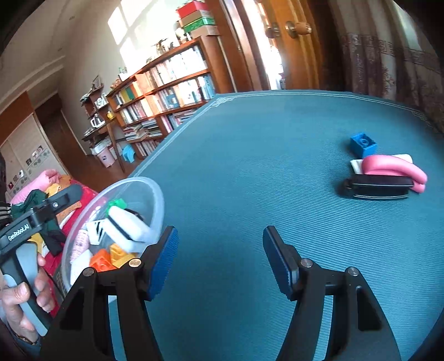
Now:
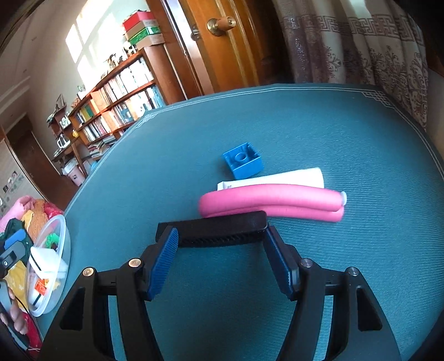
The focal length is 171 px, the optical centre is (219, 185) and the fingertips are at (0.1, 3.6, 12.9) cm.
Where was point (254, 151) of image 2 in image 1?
[371, 139]
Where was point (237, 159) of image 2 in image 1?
[362, 142]
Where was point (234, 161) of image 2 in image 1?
[361, 143]
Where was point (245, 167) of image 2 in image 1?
[370, 149]
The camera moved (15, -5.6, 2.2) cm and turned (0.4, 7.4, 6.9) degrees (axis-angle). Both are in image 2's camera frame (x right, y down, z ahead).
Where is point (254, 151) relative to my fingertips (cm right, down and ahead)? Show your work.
Match in image 1: (371, 139)
Lens distortion: too large to triangulate
Estimated depth ≈ 16.9 cm
Right of the camera = (x − centre x) × depth ÷ focal length = (254 − 219) × 16.9 ÷ 171 = 3.5 cm
Down from the camera = (y − centre y) × depth ÷ focal length = (151 − 185) × 16.9 ÷ 171 = -3.4 cm
From the fingertips = (right, down, depth) − fingertips = (3.5, -3.4, 16.9) − (0.1, 3.6, 12.9) = (3.4, -7.0, 4.0) cm
Between the fingers? no
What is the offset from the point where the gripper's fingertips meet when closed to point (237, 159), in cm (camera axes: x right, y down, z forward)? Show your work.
Match in image 1: (362, 142)
Lens distortion: too large to triangulate
Estimated depth ≈ 17.5 cm
Right of the camera = (x − centre x) × depth ÷ focal length = (237 − 219) × 17.5 ÷ 171 = 1.8 cm
Down from the camera = (y − centre y) × depth ÷ focal length = (159 − 185) × 17.5 ÷ 171 = -2.7 cm
From the fingertips = (right, down, depth) − fingertips = (1.8, -2.7, 17.5) − (0.1, 3.6, 12.9) = (1.7, -6.3, 4.6) cm
Between the fingers? no
